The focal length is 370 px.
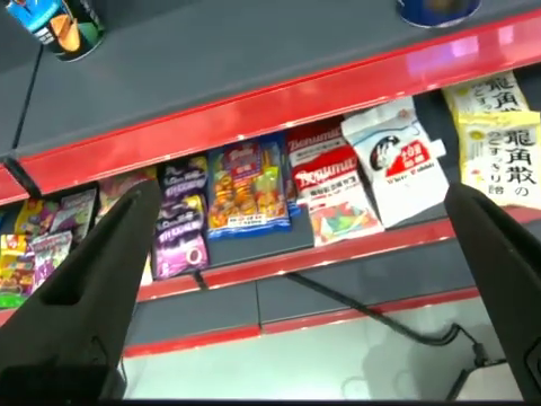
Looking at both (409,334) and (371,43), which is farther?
(409,334)

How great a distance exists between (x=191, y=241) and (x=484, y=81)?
63.8 cm

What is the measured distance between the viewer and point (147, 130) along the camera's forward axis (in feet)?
1.108

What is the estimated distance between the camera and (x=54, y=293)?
0.257ft

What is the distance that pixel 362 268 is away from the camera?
1.008 metres

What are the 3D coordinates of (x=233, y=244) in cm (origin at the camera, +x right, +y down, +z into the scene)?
(-6.9, 8.0, 70.3)

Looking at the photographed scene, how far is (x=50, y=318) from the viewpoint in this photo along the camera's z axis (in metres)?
0.073

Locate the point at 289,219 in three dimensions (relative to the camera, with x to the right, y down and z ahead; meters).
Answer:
(0.034, 0.032, 0.682)

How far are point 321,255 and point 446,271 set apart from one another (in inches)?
18.43

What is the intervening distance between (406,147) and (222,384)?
851mm

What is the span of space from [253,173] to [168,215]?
0.197 metres

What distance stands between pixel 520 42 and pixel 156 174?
2.287 ft

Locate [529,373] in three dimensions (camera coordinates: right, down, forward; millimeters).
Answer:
(61, 40, 84)

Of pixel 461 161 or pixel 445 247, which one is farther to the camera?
pixel 445 247

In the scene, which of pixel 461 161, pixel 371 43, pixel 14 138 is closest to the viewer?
pixel 371 43

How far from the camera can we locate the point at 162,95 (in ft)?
1.099

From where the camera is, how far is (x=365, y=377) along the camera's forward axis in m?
0.996

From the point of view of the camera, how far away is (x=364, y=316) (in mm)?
980

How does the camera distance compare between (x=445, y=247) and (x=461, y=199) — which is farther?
(x=445, y=247)

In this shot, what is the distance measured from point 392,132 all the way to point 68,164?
0.525 meters

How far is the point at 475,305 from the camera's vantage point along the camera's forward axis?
0.987 metres

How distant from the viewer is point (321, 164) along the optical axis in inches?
26.96

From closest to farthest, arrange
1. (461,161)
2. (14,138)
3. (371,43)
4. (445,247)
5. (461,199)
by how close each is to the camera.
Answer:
(461,199) → (371,43) → (14,138) → (461,161) → (445,247)
